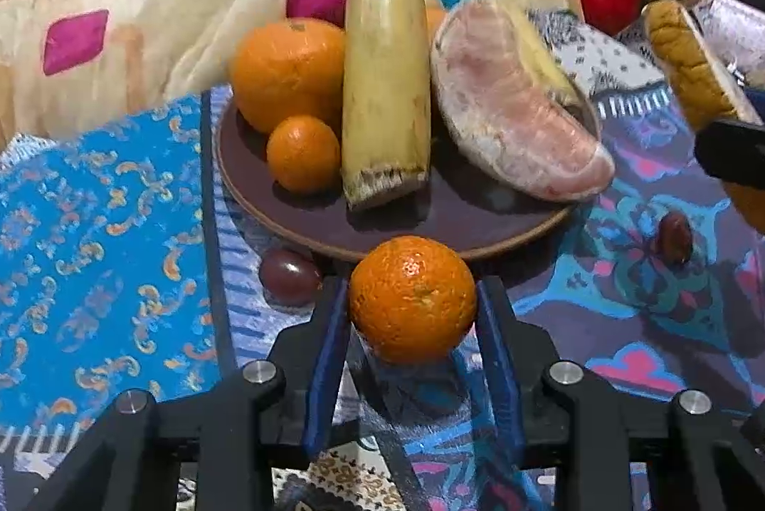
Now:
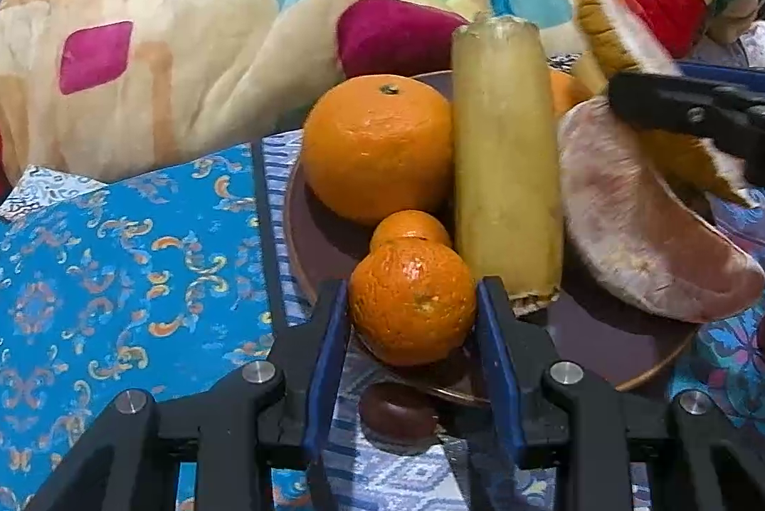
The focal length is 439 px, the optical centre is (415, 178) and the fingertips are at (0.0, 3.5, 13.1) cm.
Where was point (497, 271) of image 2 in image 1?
[365, 150]
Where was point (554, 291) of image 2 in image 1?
[418, 168]
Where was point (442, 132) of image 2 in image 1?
[335, 54]
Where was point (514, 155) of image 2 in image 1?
[383, 58]
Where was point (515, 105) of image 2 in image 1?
[389, 24]
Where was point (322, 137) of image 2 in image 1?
[244, 68]
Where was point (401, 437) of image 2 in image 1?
[291, 293]
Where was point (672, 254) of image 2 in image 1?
[527, 130]
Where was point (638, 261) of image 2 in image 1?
[494, 131]
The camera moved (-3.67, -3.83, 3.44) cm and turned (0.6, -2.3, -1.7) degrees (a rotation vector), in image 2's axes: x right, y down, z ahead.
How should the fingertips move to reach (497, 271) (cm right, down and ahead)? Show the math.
In image 1: (365, 150)
Lens distortion: small
Without the rotation = (365, 150) rotated by (-0.6, 2.3, 1.7) degrees = (384, 154)
Shift in y = 154 - 271 = -117 px
Pixels from centre = 154 - 178 = -24 px
Depth = (focal length * move down - pixels from centre * move ahead) / shift = (439 * (-3.83) - (-24) * 3.44) / (-117) = (-1681.37 - (-82.56)) / (-117) = -1598.81 / (-117) = 13.7 cm
Right of the camera: about 2.7 cm
Down from the camera: about 3.0 cm
Offset = (right, down, depth) - fingertips = (2.7, 3.0, 13.7) - (0.0, 3.5, 13.1) = (2.7, -0.5, 0.6) cm
Would closing now pinch that exact spot? maybe
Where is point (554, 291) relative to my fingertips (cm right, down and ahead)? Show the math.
In image 1: (418, 168)
Lens distortion: small
Without the rotation = (418, 168) rotated by (-0.6, 2.3, 1.7) degrees = (436, 173)
Shift in x = 436 - 554 = -118 px
Pixels from centre = 436 - 415 = 21 px
Depth = (focal length * move right - pixels from centre * move ahead) / shift = (439 * (-3.67) - 21 * 3.44) / (-118) = (-1611.13 - 72.24) / (-118) = -1683.37 / (-118) = 14.3 cm
Right of the camera: about 4.8 cm
Down from the camera: about 3.9 cm
Offset = (right, down, depth) - fingertips = (4.8, 3.9, 14.3) - (0.0, 3.5, 13.1) = (4.8, 0.4, 1.2) cm
Would closing now pinch that exact spot? maybe
